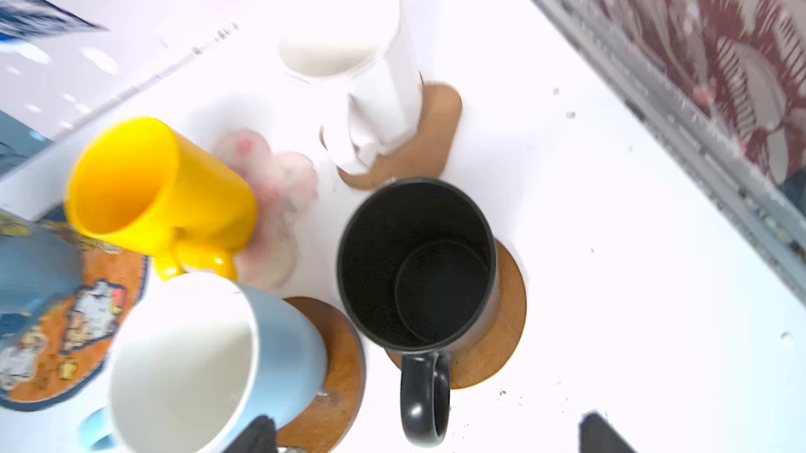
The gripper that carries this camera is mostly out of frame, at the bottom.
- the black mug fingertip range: 19.6cm
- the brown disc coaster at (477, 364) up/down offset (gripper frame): down 11.2cm
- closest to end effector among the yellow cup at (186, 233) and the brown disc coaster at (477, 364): the brown disc coaster
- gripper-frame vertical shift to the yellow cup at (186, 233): down 4.3cm
